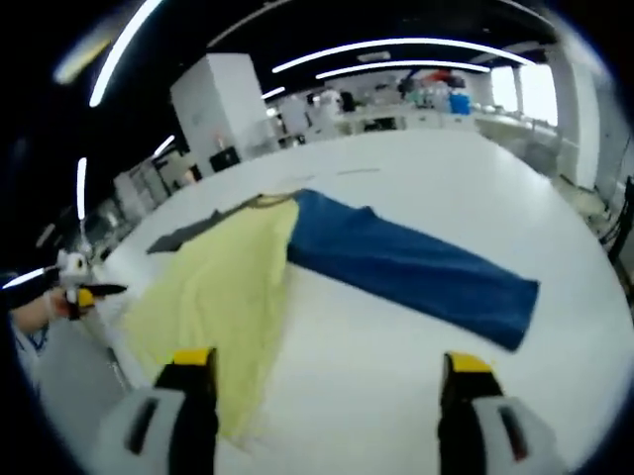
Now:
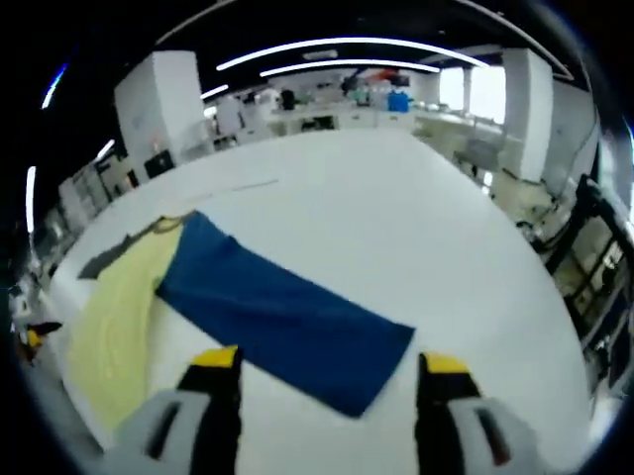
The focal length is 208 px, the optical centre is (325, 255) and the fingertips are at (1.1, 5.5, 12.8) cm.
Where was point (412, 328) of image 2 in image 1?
[536, 282]
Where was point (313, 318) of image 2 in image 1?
[461, 272]
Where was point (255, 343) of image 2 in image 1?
[413, 292]
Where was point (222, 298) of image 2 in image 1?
[374, 255]
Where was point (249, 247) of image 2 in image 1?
[384, 217]
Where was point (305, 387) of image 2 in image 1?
[466, 325]
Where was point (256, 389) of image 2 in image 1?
[417, 328]
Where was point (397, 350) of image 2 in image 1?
[529, 299]
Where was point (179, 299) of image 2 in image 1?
[316, 259]
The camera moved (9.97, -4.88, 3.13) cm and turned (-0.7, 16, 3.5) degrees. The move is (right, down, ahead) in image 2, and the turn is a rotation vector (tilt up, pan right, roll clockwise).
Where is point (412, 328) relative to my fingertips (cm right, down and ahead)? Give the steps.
Same point in image 1: (536, 282)
Lens distortion: large, but it mostly cancels out here
Without the rotation = (536, 282) rotated by (0.7, -16, -3.5) degrees = (443, 266)
Parallax in y = 266 - 328 = -62 px
Pixels from centre = 266 - 255 = 11 px
Depth = (focal length × move down - pixels from centre × move ahead) / parallax = (208 × (-4.88) - 11 × 3.13) / (-62) = (-1015.04 - 34.43) / (-62) = -1049.47 / (-62) = 16.9 cm
Right of the camera ≈ 7.9 cm
Down from the camera ≈ 6.6 cm
From the fingertips = (right, down, depth) - fingertips = (7.9, 6.6, 16.9) - (1.1, 5.5, 12.8) = (6.8, 1.1, 4.1) cm
Would the fingertips close on that exact spot? no
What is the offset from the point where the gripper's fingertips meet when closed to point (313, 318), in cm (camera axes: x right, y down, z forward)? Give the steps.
Same point in image 1: (461, 272)
Lens distortion: too large to triangulate
Estimated depth ≈ 17.9 cm
Right of the camera ≈ -1.1 cm
Down from the camera ≈ 5.6 cm
From the fingertips = (right, down, depth) - fingertips = (-1.1, 5.6, 17.9) - (1.1, 5.5, 12.8) = (-2.2, 0.1, 5.1) cm
Would the fingertips close on that exact spot? no
